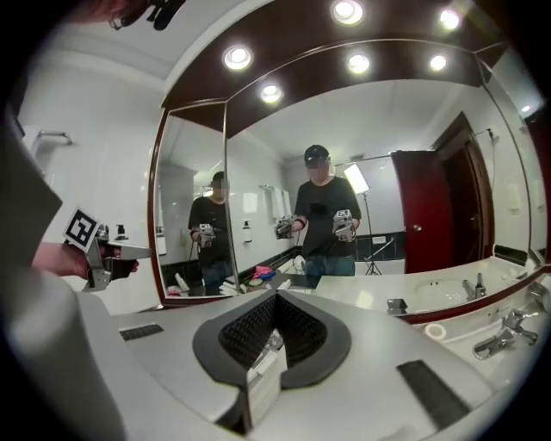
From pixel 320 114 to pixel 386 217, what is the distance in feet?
5.475

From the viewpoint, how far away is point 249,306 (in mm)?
79

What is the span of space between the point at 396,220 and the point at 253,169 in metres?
2.109

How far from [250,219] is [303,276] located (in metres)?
0.643

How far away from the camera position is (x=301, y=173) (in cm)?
170.9

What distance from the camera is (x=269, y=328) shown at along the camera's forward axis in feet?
0.306

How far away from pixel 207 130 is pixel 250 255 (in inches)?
40.73

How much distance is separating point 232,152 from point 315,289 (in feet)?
4.045

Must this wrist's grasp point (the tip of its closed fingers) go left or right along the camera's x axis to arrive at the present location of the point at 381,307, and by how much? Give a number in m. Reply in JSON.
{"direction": "right", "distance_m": 0.477}

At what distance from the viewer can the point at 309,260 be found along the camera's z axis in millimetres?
1006

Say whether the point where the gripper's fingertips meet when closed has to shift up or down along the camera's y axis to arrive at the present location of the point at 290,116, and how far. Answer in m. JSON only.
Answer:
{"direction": "up", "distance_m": 0.998}

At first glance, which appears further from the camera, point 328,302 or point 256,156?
point 256,156

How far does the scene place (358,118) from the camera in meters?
0.906

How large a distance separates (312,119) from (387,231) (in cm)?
185.2

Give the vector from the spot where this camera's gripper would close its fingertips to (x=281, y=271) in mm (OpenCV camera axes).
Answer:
(51, 458, 1227)

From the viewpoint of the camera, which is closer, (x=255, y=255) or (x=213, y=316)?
(x=213, y=316)

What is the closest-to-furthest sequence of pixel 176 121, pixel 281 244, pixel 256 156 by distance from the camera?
pixel 176 121 → pixel 256 156 → pixel 281 244

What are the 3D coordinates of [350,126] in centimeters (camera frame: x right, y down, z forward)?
(74.5, -98.7, 102.5)

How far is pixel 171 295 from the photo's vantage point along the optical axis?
0.462 meters

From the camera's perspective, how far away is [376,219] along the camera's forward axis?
167.1cm

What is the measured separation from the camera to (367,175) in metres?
1.631

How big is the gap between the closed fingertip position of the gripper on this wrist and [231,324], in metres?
0.050

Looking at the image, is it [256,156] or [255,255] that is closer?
[255,255]

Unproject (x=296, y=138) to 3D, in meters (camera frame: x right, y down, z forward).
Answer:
(0.214, -0.935, 1.261)

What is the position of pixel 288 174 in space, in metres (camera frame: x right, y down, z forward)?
(0.169, -0.703, 1.774)

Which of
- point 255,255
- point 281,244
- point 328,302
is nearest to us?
point 328,302

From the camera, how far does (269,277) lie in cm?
102.6
